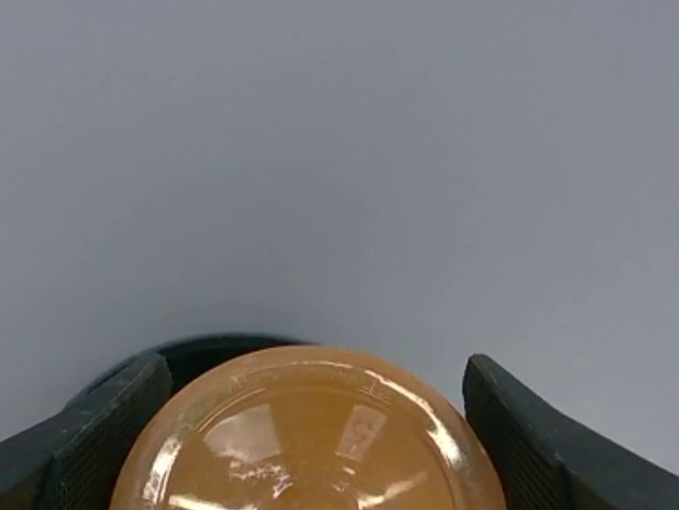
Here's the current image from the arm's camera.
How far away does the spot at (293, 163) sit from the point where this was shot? Approximately 32.4 cm.
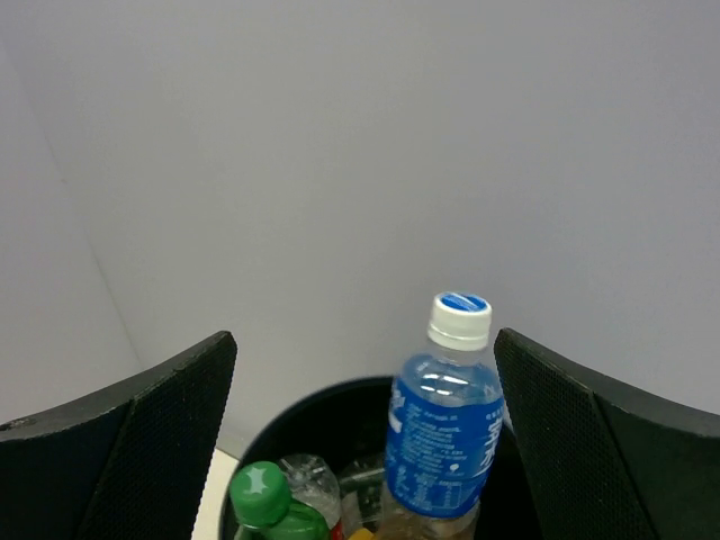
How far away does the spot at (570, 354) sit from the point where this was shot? Approximately 32.8 cm.
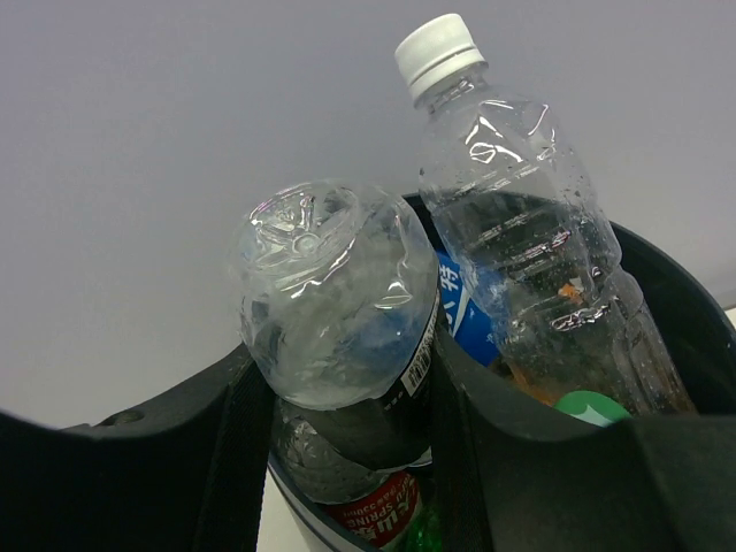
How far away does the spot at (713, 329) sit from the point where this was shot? Approximately 19.3 cm.
